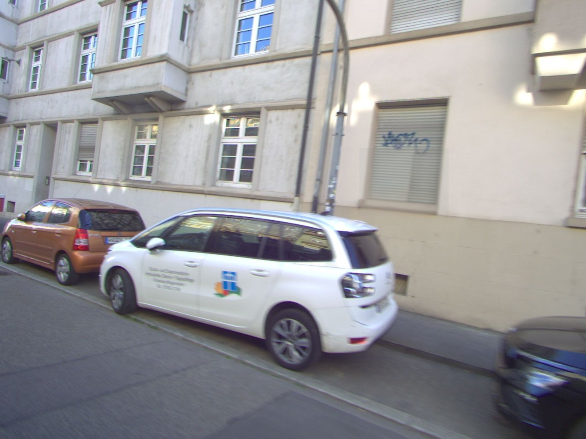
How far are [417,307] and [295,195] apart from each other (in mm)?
3512

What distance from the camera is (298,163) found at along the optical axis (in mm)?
8337

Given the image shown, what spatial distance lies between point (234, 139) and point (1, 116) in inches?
520

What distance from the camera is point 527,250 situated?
5.85 m

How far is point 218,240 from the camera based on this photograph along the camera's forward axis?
4613mm

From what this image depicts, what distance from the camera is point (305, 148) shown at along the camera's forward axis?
26.9ft

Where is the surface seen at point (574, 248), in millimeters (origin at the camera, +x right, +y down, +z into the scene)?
(4386, 438, 5527)

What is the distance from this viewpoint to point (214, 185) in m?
9.82

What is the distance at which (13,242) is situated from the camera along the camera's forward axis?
7489 millimetres

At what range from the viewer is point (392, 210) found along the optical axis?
277 inches

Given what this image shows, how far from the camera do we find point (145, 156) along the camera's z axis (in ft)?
37.9

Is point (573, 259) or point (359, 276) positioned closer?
point (359, 276)

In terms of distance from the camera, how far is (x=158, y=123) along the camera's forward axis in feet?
36.6

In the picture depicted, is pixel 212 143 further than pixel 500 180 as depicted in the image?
Yes

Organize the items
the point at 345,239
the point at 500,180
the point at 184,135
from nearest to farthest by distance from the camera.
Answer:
the point at 345,239
the point at 500,180
the point at 184,135

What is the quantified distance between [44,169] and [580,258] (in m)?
17.6

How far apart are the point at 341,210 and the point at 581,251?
410 centimetres

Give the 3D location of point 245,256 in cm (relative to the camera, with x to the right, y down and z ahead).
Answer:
(-55, 42, 426)

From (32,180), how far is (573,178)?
17.8m

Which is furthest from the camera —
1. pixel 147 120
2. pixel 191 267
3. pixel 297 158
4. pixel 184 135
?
pixel 147 120

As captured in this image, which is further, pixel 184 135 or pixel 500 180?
pixel 184 135

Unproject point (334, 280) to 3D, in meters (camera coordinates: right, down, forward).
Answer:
(0.43, 0.62, 3.78)

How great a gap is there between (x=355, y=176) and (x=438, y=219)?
189cm
